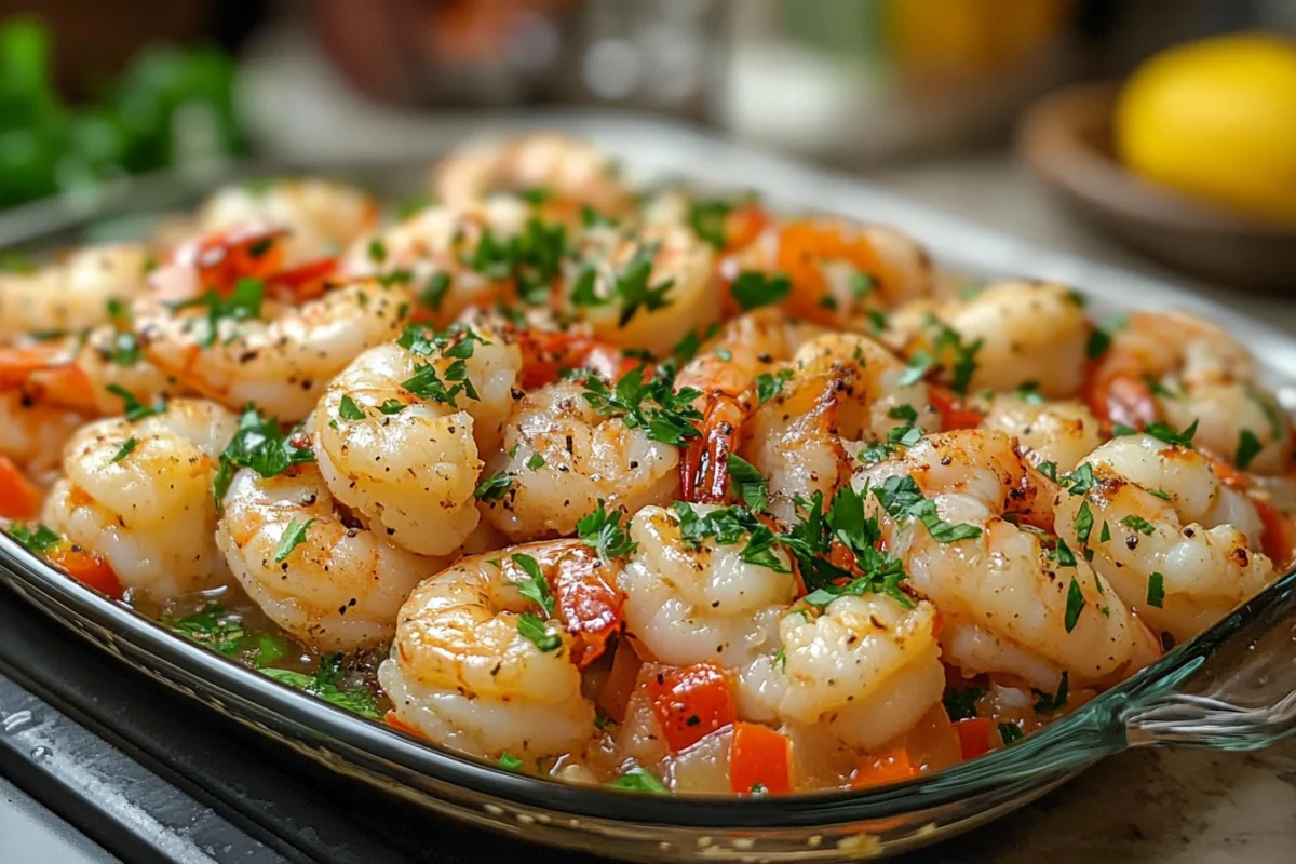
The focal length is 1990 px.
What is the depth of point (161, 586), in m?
0.413
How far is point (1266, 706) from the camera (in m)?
0.354
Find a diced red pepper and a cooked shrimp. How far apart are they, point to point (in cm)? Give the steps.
Diced red pepper: pixel (691, 702), depth ≈ 36.6 cm
Cooked shrimp: pixel (1002, 565), depth ≈ 36.2 cm
Gap in the image plane ≈ 6.2 cm
Depth gap = 36.6 - 36.2 = 0.4 cm
Straight-line distance = √(gap in the image plane² + depth gap²) = √(6.2² + 0.4²) = 6.2 cm
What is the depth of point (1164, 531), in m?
0.380
